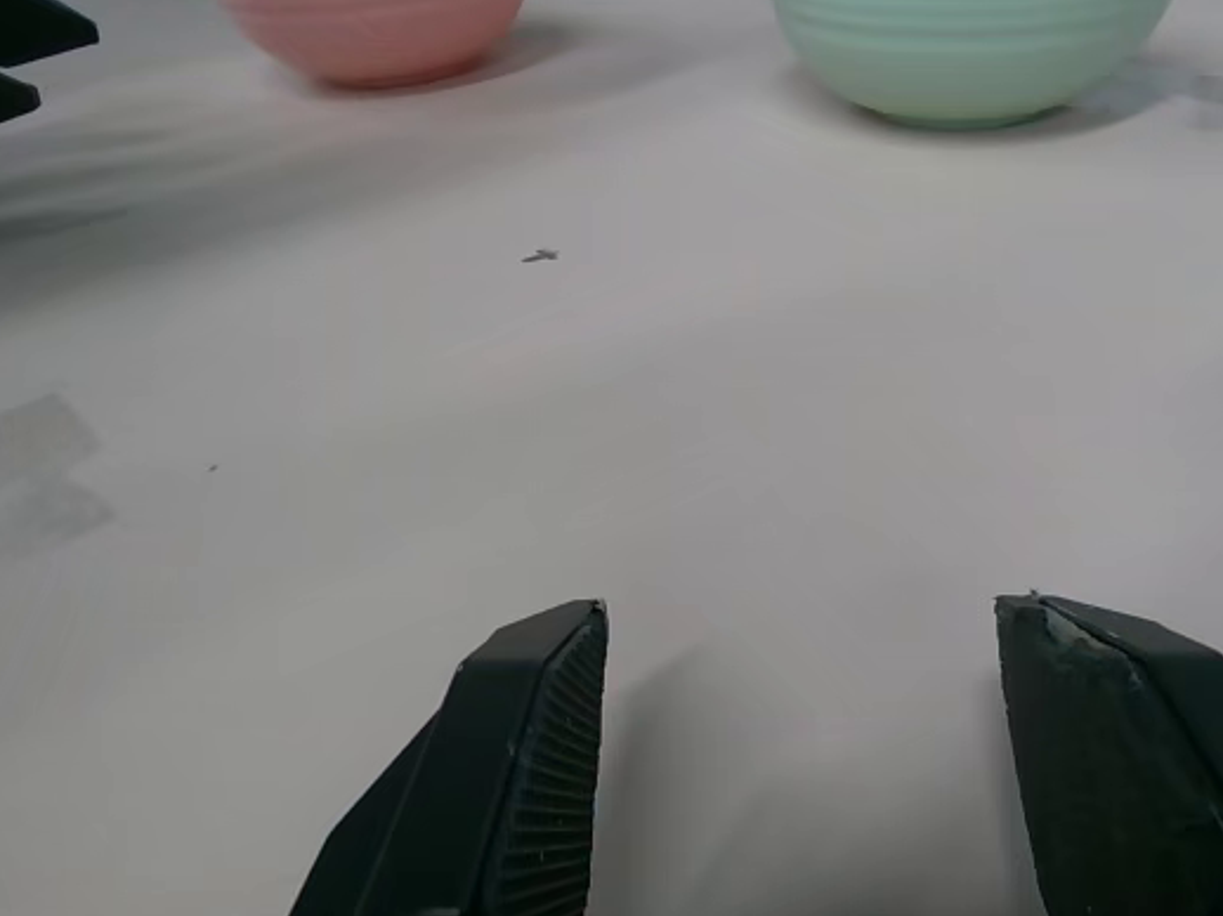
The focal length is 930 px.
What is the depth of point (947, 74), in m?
0.24
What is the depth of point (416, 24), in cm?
32.3
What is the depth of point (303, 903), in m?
0.06
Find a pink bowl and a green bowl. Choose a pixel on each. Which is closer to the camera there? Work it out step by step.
Pink bowl: at (350, 22), depth ≈ 31.4 cm
Green bowl: at (924, 43), depth ≈ 23.9 cm
Depths: 23.9 < 31.4
Closer to the camera: green bowl
